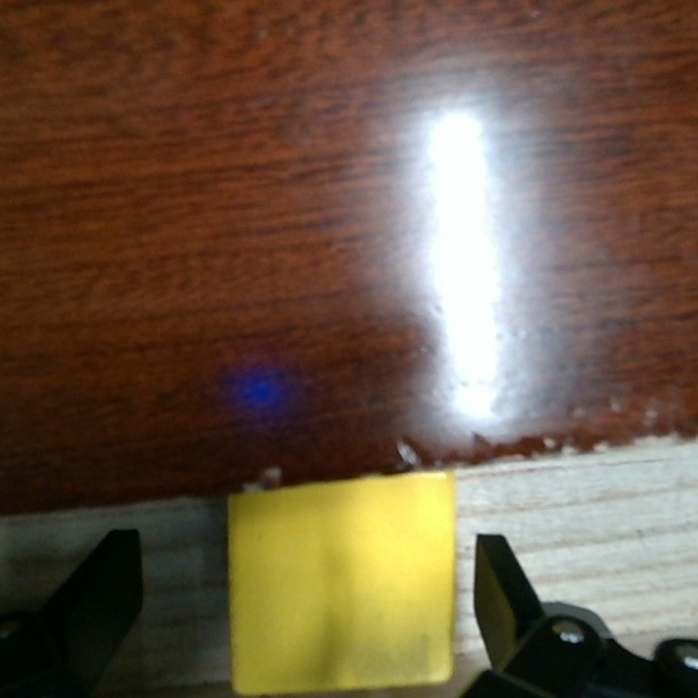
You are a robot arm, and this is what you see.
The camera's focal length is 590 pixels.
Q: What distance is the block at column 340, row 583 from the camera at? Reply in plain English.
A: The depth of the block at column 340, row 583 is 0.125 m.
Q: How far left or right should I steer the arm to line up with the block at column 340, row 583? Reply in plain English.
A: The lateral shift required before the jaws line up with the block at column 340, row 583 is 0.008 m to the right.
